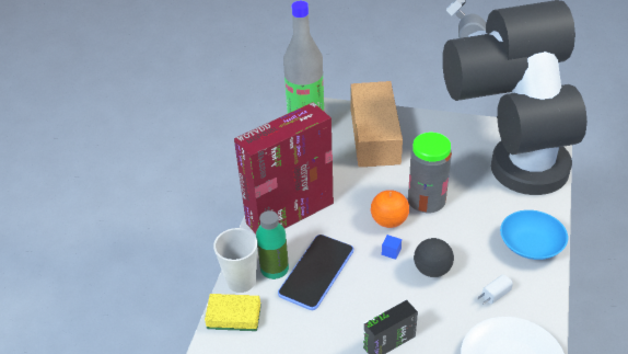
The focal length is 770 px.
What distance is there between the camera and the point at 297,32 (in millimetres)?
1428

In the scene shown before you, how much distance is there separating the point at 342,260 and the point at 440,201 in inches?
8.49

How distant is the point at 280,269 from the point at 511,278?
0.390m

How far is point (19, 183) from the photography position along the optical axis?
8.556ft

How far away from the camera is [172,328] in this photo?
214.8 centimetres

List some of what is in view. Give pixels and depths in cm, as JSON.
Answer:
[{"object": "bottle", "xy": [302, 64], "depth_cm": 145.2}, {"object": "block", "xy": [391, 247], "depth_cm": 133.6}, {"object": "bowl", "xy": [534, 235], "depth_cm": 137.7}]

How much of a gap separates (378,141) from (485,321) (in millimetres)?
417

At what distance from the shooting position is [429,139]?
136.0cm

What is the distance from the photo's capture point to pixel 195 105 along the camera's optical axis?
2884 mm

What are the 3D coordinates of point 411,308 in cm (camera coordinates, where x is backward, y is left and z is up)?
(-119.0, -15.1, -20.3)

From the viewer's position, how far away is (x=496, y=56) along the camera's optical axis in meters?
1.365

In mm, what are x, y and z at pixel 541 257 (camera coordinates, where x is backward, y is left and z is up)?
(-1308, -380, -134)

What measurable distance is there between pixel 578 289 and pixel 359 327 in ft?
3.829

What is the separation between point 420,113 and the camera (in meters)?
1.641

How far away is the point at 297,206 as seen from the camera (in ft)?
4.579
